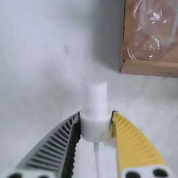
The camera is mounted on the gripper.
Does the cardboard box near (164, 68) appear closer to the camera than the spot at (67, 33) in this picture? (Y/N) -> Y.
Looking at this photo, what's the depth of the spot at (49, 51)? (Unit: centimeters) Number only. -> 20.8
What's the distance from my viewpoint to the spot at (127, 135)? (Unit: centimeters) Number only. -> 10.4
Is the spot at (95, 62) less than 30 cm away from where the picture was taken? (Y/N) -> Y.
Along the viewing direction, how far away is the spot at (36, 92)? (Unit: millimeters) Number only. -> 207
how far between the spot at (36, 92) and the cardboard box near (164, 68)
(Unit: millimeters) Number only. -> 145
